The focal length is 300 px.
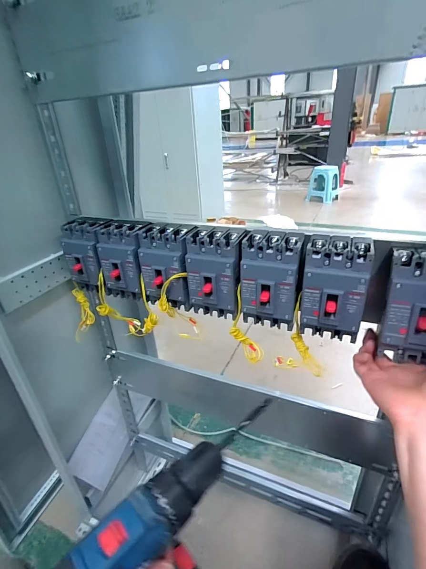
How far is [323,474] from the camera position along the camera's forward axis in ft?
3.33

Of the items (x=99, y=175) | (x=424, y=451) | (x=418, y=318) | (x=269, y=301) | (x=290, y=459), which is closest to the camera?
(x=424, y=451)

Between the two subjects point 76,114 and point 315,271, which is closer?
point 315,271

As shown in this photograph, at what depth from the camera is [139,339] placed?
0.86 m

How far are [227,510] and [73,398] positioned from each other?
0.62 metres

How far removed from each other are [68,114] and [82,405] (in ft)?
2.02

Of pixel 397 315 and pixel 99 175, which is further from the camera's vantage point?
pixel 99 175

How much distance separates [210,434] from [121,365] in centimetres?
60.8

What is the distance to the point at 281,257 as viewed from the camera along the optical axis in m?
0.39

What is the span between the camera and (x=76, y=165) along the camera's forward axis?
23.29 inches

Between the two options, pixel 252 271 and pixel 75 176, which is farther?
pixel 75 176

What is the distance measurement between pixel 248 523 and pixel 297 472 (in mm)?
239

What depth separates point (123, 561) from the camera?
0.22 meters

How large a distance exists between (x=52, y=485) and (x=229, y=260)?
998 millimetres

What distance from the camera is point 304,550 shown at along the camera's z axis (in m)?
0.81

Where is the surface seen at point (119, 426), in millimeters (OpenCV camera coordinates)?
(-259, 390, 830)

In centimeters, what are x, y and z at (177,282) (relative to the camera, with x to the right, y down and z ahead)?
(-5.5, -0.3, 46.3)

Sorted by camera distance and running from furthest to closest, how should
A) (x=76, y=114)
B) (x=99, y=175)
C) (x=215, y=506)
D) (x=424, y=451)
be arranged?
(x=215, y=506) > (x=99, y=175) > (x=76, y=114) > (x=424, y=451)

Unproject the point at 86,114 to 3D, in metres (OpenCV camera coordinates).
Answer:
(-0.254, -0.341, 0.605)

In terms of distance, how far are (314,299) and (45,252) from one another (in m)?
0.48

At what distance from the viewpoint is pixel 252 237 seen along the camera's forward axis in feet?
1.39

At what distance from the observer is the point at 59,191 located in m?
0.57

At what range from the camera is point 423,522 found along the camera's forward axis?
0.26 meters
